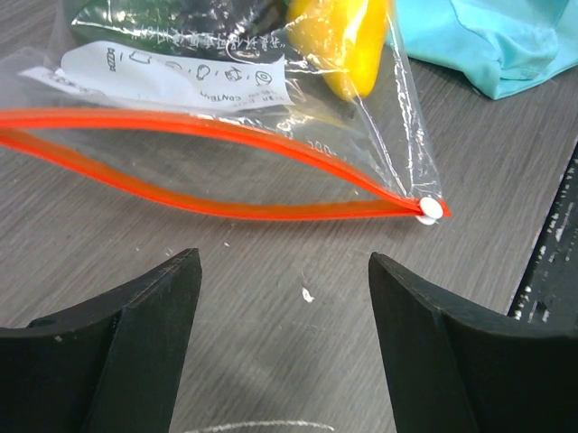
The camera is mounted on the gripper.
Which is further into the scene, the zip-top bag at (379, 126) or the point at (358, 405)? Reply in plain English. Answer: The zip-top bag at (379, 126) is further.
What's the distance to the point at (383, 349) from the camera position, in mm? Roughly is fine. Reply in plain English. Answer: Around 126 mm.
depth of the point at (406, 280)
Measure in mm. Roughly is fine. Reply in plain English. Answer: Its depth is about 108 mm.
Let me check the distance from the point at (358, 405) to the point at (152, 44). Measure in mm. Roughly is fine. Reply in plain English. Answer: ~233 mm
